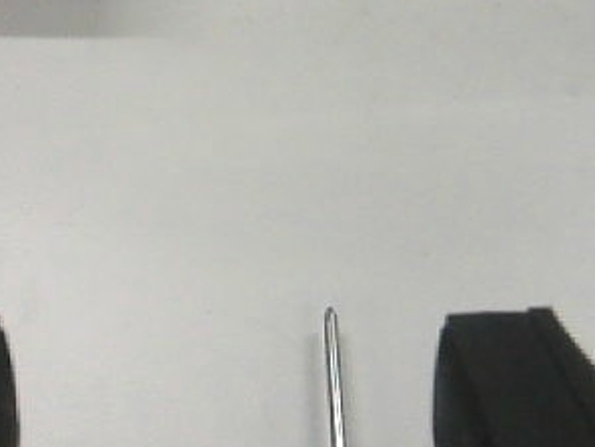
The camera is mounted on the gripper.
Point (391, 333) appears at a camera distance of 421 millimeters.
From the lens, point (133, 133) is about 484 millimeters away.
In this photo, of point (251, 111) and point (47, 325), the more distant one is point (251, 111).
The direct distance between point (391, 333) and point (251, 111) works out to 141 millimeters.
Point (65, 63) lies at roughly 512 millimeters from the camera.
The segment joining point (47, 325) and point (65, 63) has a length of 160 millimeters.
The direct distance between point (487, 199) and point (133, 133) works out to 173 millimeters.
